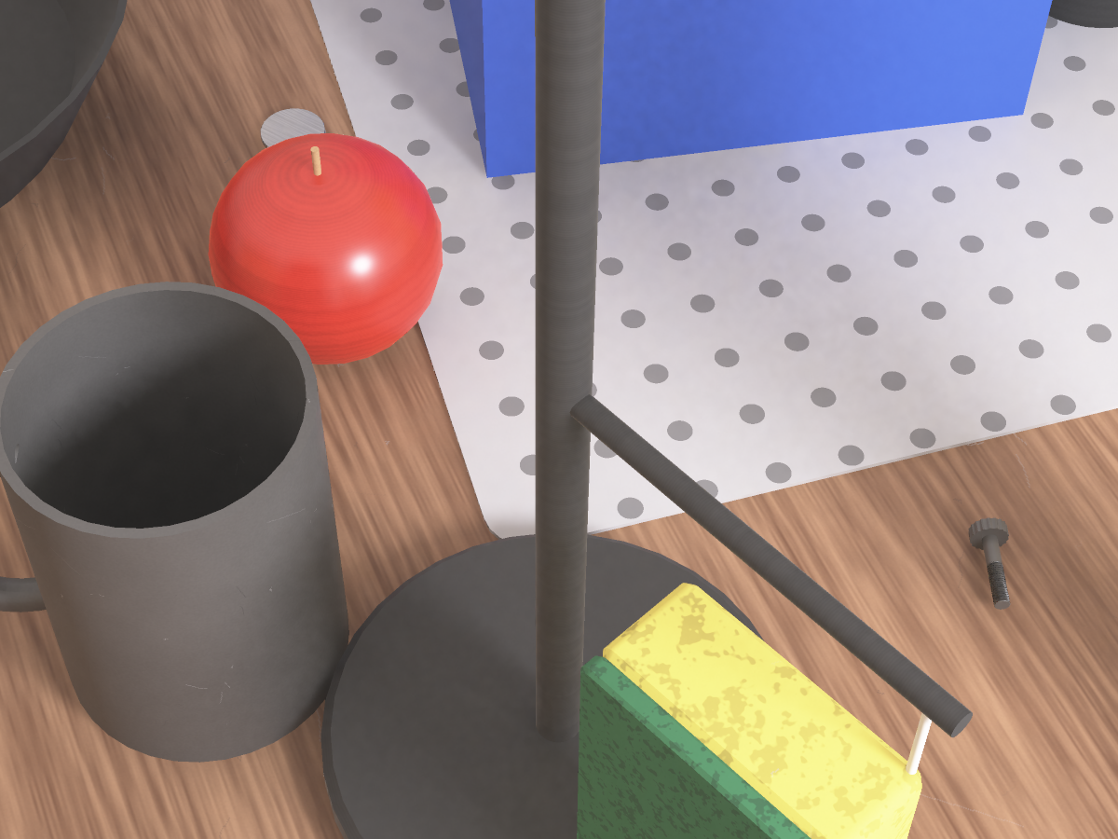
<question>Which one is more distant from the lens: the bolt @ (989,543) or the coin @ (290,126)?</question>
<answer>coin</answer>
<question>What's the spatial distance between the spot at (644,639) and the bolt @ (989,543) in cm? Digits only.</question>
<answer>20.7</answer>
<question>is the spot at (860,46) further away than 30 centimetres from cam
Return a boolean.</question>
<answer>True</answer>
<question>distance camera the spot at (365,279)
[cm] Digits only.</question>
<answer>63.9</answer>
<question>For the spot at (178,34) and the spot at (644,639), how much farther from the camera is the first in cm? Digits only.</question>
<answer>32.4</answer>
